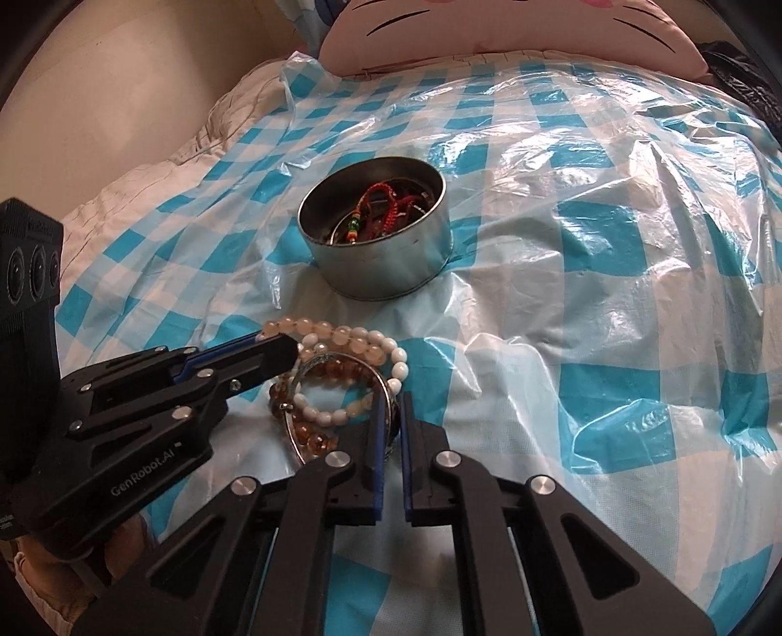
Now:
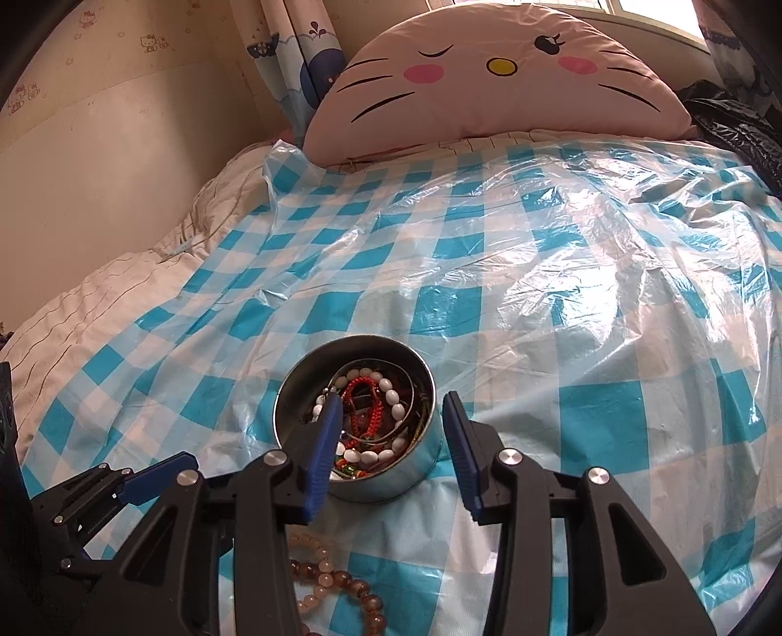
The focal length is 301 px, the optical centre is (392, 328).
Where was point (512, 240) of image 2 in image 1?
[518, 119]
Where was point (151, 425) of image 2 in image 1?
[170, 283]
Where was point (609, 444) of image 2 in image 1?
[608, 250]
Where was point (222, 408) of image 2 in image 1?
[243, 251]
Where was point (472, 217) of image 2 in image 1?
[482, 106]
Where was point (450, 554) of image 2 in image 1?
[461, 329]
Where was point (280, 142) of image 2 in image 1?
[296, 53]
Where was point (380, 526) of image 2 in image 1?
[392, 313]
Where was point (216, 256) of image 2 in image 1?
[235, 149]
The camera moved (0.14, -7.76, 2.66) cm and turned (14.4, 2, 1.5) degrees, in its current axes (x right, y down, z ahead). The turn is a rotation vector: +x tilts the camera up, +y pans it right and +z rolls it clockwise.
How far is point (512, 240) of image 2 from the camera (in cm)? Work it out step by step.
Same point in image 1: (518, 119)
Lens distortion: too large to triangulate
Estimated depth ≈ 29.8 cm
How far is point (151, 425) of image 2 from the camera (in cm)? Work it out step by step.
Same point in image 1: (170, 283)
Lens distortion: too large to triangulate
Estimated depth ≈ 22.3 cm
